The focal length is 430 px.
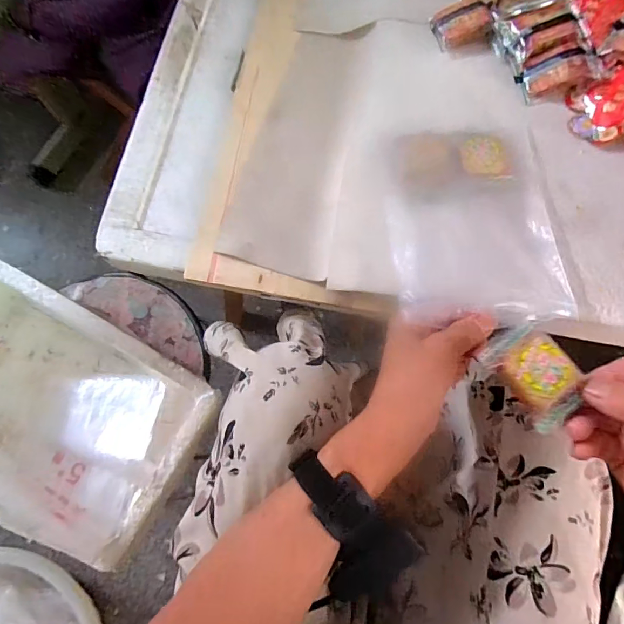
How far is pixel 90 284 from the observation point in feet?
1.923

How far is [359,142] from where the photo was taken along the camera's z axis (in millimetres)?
416

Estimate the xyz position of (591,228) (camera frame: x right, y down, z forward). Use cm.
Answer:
(23.4, -7.0, 36.1)

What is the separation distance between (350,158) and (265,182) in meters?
0.092

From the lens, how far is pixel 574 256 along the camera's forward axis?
35.4cm

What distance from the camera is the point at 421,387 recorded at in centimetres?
29.7

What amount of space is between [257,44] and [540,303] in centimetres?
41.9

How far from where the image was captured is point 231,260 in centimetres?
42.7

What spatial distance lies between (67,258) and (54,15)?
44.5 cm

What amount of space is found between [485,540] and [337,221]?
29.5 cm

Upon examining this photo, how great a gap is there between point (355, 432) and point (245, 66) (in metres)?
0.421

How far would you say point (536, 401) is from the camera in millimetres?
269

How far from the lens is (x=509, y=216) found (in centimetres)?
36.0

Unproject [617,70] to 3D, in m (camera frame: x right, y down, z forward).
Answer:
(0.277, -0.219, 0.389)

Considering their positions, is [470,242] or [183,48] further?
[183,48]

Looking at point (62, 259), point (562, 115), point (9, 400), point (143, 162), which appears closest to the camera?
point (562, 115)

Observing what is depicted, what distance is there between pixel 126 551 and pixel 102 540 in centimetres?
2.8

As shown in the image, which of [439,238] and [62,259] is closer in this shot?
[439,238]

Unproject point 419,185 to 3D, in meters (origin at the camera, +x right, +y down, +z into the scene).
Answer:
(0.091, -0.108, 0.367)

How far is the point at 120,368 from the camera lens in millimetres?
533

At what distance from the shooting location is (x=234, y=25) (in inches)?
19.90

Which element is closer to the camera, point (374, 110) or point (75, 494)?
point (374, 110)

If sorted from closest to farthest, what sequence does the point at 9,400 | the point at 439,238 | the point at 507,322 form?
1. the point at 507,322
2. the point at 439,238
3. the point at 9,400
